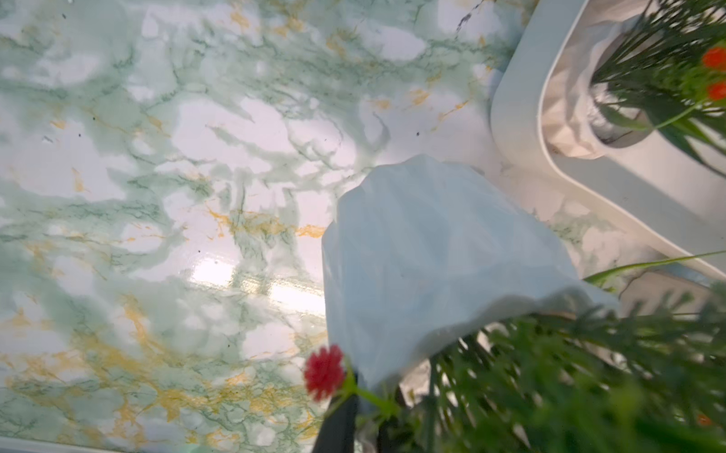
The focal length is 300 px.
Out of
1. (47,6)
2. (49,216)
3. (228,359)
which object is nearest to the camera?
(47,6)

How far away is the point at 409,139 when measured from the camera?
267mm

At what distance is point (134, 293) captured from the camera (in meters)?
0.25

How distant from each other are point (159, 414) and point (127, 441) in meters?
0.04

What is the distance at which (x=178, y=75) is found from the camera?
22.0 centimetres

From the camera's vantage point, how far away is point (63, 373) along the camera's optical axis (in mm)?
259

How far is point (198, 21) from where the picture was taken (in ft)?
0.70

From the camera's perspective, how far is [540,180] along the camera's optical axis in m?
0.30

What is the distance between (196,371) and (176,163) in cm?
17.7

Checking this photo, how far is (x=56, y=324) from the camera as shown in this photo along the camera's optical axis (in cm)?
24.8

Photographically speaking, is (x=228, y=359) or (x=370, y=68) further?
(x=228, y=359)

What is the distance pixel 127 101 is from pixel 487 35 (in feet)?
0.95

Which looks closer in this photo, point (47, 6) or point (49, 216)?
point (47, 6)

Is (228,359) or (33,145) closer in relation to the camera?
(33,145)

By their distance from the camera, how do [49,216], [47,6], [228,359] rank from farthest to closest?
[228,359] → [49,216] → [47,6]

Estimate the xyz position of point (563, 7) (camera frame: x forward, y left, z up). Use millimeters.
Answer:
(205, -137, 140)

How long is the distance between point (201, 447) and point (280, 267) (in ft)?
0.63

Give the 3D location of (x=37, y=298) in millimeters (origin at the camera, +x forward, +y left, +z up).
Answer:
(240, 257, -53)

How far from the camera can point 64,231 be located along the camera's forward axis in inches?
9.11

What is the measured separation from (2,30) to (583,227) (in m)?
0.51

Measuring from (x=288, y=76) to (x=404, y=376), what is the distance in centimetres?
22.3

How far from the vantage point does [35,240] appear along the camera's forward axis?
22.9cm

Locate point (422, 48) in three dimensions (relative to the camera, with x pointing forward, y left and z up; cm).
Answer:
(24.9, -4.9, 13.9)
